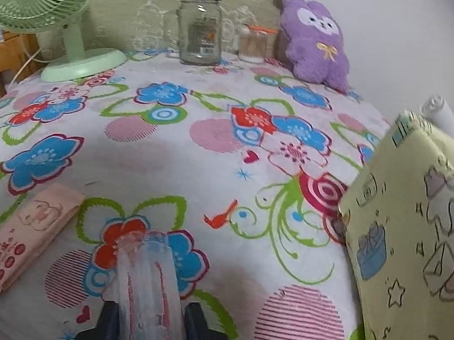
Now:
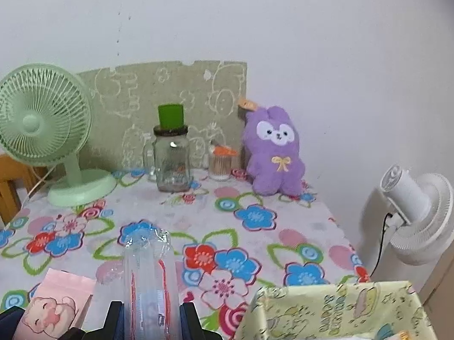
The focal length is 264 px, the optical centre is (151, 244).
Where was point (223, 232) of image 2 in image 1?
[272, 100]
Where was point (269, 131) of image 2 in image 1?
[312, 18]
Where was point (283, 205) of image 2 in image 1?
[332, 94]
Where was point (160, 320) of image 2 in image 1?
moved
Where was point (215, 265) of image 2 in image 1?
[276, 128]
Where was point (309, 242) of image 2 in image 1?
[371, 132]
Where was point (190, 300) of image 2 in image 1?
[253, 160]
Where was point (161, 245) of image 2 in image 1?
moved
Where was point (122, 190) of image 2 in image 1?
[135, 63]
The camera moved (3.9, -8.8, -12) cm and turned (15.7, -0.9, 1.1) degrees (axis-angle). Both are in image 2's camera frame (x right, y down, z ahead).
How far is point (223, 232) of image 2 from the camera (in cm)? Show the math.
In image 1: (272, 100)
Lens distortion: too large to triangulate
Estimated depth ≈ 44.1 cm
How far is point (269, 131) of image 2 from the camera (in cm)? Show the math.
In image 1: (312, 18)
Lens distortion: too large to triangulate
Estimated depth ≈ 49.7 cm
